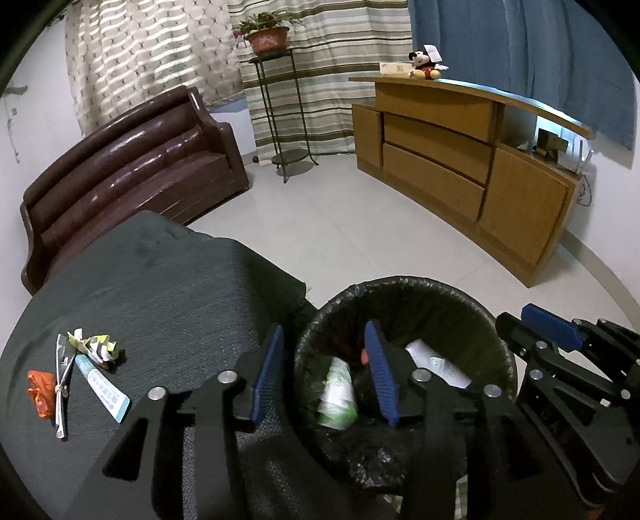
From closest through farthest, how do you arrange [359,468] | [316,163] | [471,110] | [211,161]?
[359,468] < [471,110] < [211,161] < [316,163]

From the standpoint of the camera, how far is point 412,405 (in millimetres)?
64

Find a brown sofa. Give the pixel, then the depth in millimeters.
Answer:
(132, 160), 1340 millimeters

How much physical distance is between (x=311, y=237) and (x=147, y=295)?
999 millimetres

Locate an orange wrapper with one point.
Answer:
(40,390)

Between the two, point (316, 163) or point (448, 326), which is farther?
point (316, 163)

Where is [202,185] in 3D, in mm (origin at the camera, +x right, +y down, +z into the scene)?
(-791, -547, 1398)

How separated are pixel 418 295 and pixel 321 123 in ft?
5.906

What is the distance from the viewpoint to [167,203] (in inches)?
50.72

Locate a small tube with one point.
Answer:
(102,388)

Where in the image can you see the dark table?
(160, 288)

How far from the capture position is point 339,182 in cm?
152.5

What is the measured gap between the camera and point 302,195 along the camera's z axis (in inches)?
57.94

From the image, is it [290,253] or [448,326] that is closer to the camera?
[448,326]

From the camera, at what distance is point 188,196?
1369 mm

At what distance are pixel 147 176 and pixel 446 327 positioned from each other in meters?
2.014

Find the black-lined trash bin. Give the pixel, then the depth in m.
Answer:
(400, 280), 0.291 m

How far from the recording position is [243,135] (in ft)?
6.125

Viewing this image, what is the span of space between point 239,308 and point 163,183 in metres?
1.603

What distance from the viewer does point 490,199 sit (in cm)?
76.5

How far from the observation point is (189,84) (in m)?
1.357

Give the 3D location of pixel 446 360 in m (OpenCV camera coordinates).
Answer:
(0.157, 0.117, 0.272)

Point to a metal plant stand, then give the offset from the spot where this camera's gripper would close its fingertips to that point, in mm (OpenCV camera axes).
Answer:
(290, 157), offset (-245, -853, 1519)
